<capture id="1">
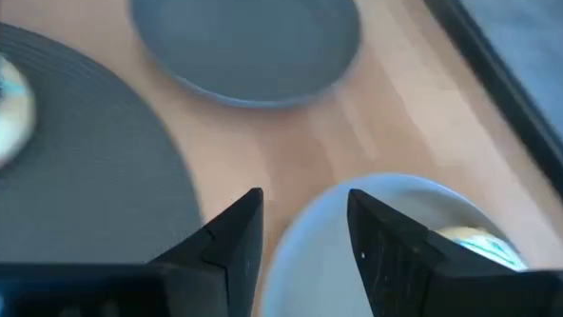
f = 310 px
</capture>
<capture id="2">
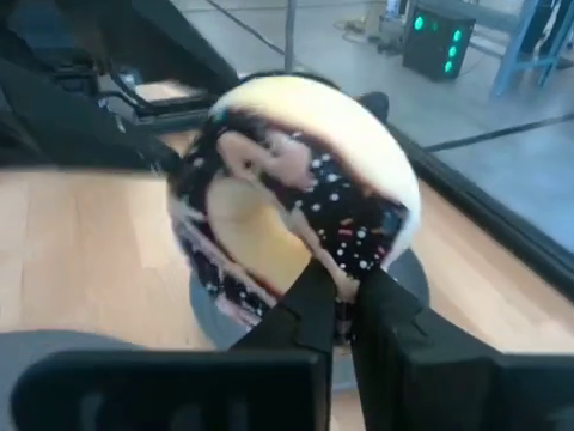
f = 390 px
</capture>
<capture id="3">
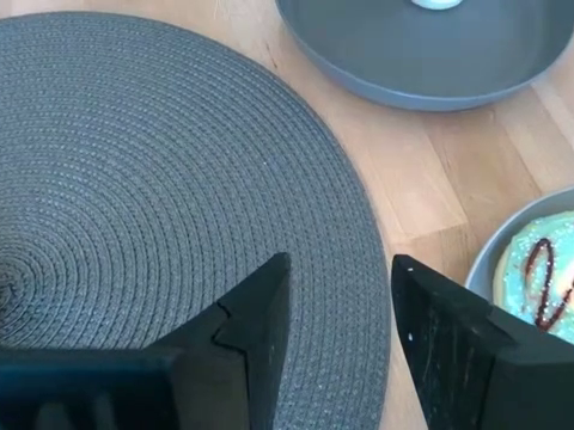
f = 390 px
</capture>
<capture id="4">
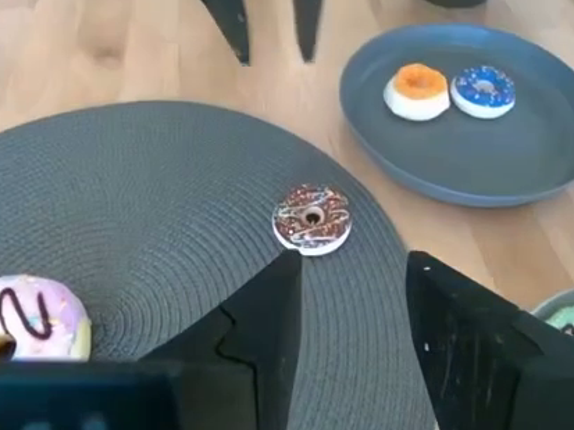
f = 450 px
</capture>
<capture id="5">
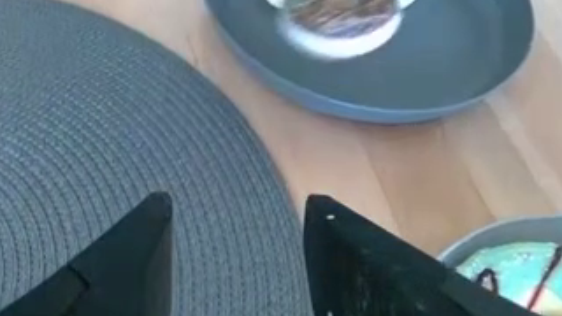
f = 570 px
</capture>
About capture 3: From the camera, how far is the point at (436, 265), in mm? Depth: 189 mm.
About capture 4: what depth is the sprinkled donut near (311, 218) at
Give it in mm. 281 mm or so.
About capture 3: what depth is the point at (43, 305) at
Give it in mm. Estimated at 186 mm.
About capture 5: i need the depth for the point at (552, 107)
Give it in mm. About 338 mm from the camera.
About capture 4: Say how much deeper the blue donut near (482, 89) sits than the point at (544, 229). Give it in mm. Depth difference is 53 mm.
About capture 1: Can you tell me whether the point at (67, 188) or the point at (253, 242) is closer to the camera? The point at (253, 242) is in front.
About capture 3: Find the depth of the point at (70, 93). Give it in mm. Depth: 238 mm.
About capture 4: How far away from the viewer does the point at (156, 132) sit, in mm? Depth: 345 mm.
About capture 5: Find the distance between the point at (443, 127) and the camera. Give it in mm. The depth is 318 mm.
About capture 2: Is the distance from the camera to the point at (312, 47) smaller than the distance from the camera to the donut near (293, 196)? No
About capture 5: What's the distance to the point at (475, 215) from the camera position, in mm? The point at (475, 215) sits about 290 mm away.
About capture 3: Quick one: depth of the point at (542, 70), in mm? I'd estimate 216 mm.
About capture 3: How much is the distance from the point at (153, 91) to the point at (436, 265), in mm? Approximately 190 mm.
